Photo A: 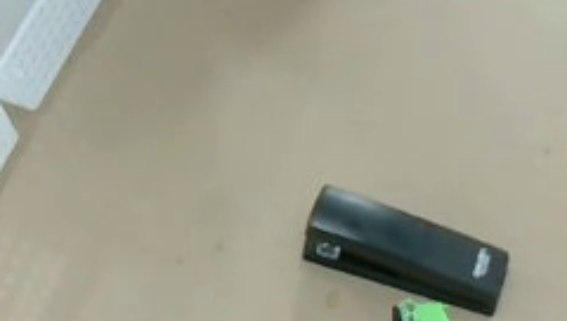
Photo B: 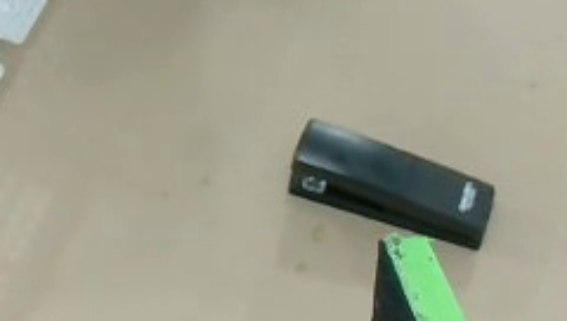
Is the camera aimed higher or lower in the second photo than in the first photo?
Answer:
lower
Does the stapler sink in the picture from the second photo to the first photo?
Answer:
yes
